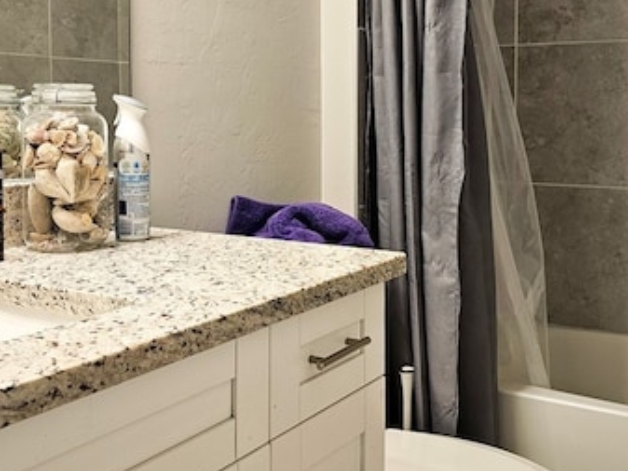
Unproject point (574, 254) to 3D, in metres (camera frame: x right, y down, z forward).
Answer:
(0.81, 0.06, 2.83)

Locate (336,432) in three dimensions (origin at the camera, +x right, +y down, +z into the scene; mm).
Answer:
(29, 257, 1193)

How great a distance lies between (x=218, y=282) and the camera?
1.14m

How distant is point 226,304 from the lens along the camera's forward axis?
101cm

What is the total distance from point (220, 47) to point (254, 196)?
329 millimetres

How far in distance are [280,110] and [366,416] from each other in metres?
0.98

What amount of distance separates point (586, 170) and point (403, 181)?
939mm

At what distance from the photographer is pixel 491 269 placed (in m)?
2.15

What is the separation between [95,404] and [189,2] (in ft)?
3.84

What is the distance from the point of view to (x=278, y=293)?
3.51ft

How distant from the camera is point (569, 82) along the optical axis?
9.19ft

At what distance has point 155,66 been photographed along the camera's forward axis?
1769mm

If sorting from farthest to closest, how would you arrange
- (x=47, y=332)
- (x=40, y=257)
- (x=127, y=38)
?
(x=127, y=38) > (x=40, y=257) > (x=47, y=332)

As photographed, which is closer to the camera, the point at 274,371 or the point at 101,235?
the point at 274,371

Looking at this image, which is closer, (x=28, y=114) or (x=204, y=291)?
(x=204, y=291)

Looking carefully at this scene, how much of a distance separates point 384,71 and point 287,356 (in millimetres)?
1112

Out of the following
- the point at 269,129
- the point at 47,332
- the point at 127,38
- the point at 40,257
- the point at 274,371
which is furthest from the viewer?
the point at 269,129

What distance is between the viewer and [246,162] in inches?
78.2

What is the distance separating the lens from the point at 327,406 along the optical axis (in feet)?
3.85

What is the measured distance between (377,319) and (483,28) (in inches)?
42.9

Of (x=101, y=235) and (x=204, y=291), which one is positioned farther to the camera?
(x=101, y=235)

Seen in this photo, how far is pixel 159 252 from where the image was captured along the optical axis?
4.53ft

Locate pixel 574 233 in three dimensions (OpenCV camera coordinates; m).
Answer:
(0.80, -0.01, 2.83)
